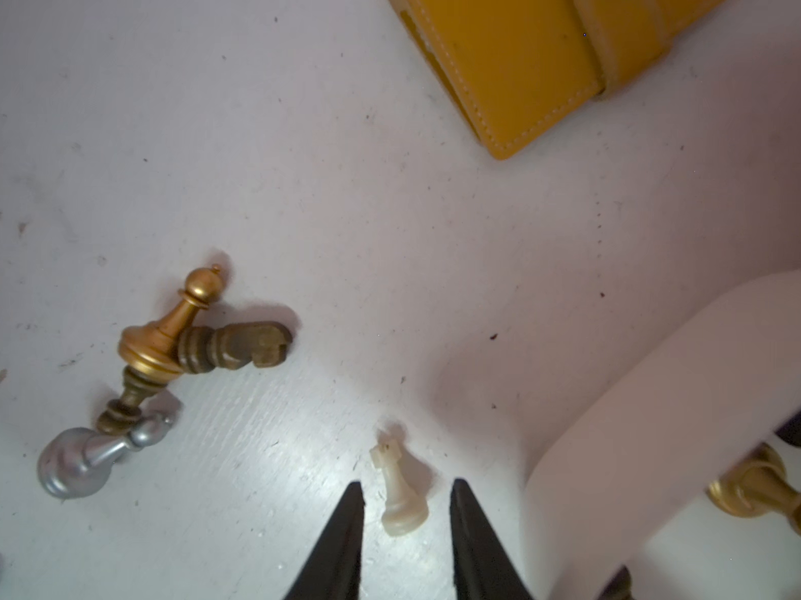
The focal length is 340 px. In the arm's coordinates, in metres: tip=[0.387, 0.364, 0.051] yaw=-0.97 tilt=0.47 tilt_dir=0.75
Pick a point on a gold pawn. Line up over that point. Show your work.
Gold pawn: at (170, 327)
Where the gripper would land: (419, 440)
Error right in the image: about -0.092 m
Error up in the image: about 0.041 m
Image right, in the arm's axes = (cos(yaw), sin(yaw)) = (cos(-0.97), sin(-0.97)) = (0.565, -0.825)
Image up, in the arm's axes = (-sin(yaw), cos(yaw)) = (0.825, 0.565)
Move = error right * image right + error up * image up = -0.092 * (0.565, -0.825) + 0.041 * (0.825, 0.565) = (-0.018, 0.099) m
Target = tip + move = (0.387, 0.364) + (-0.018, 0.099) = (0.369, 0.463) m
Distance to move = sqrt((-0.018)^2 + 0.099^2) = 0.101 m
Lined up before the move (within 0.02 m)? 0.101 >= 0.02, so no
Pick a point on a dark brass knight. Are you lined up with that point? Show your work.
Dark brass knight: at (234, 345)
Where the gripper would land: (419, 440)
Error right in the image: about -0.068 m
Error up in the image: about 0.035 m
Image right, in the arm's axes = (cos(yaw), sin(yaw)) = (cos(-0.97), sin(-0.97)) = (0.565, -0.825)
Image up, in the arm's axes = (-sin(yaw), cos(yaw)) = (0.825, 0.565)
Move = error right * image right + error up * image up = -0.068 * (0.565, -0.825) + 0.035 * (0.825, 0.565) = (-0.010, 0.076) m
Target = tip + move = (0.387, 0.364) + (-0.010, 0.076) = (0.377, 0.440) m
Distance to move = sqrt((-0.010)^2 + 0.076^2) = 0.077 m
Lined up (within 0.02 m)? 0.077 >= 0.02, so no
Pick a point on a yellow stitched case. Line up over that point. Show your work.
Yellow stitched case: at (520, 73)
Where the gripper would land: (419, 440)
Error right in the image: about 0.035 m
Error up in the image: about 0.123 m
Image right, in the arm's axes = (cos(yaw), sin(yaw)) = (cos(-0.97), sin(-0.97)) = (0.565, -0.825)
Image up, in the arm's axes = (-sin(yaw), cos(yaw)) = (0.825, 0.565)
Move = error right * image right + error up * image up = 0.035 * (0.565, -0.825) + 0.123 * (0.825, 0.565) = (0.121, 0.041) m
Target = tip + move = (0.387, 0.364) + (0.121, 0.041) = (0.508, 0.405) m
Distance to move = sqrt(0.121^2 + 0.041^2) = 0.128 m
Lined up before the move (within 0.02 m)? 0.128 >= 0.02, so no
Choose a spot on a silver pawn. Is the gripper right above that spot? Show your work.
Silver pawn: at (91, 459)
Where the gripper would land: (419, 440)
Error right in the image: about -0.126 m
Error up in the image: about -0.007 m
Image right, in the arm's axes = (cos(yaw), sin(yaw)) = (cos(-0.97), sin(-0.97)) = (0.565, -0.825)
Image up, in the arm's axes = (-sin(yaw), cos(yaw)) = (0.825, 0.565)
Move = error right * image right + error up * image up = -0.126 * (0.565, -0.825) + (-0.007) * (0.825, 0.565) = (-0.077, 0.100) m
Target = tip + move = (0.387, 0.364) + (-0.077, 0.100) = (0.310, 0.464) m
Distance to move = sqrt((-0.077)^2 + 0.100^2) = 0.126 m
Lined up (within 0.02 m)? 0.126 >= 0.02, so no
